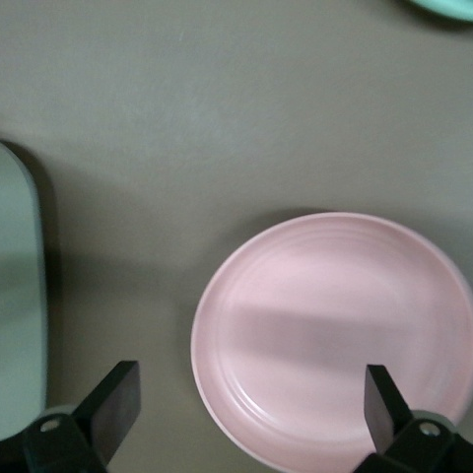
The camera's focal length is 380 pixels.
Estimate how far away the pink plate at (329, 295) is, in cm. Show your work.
True size ≈ 20.4 cm
Edges: (203, 400), (463, 277)
Size in the image = √((463 − 203)² + (400 − 277)²) = 288 px
Distance = focal length × true size ÷ size in the image = 380 × 20.4 ÷ 288 = 26.9 cm
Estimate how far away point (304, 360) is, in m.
0.284
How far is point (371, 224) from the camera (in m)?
0.266
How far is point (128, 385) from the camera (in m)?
0.139
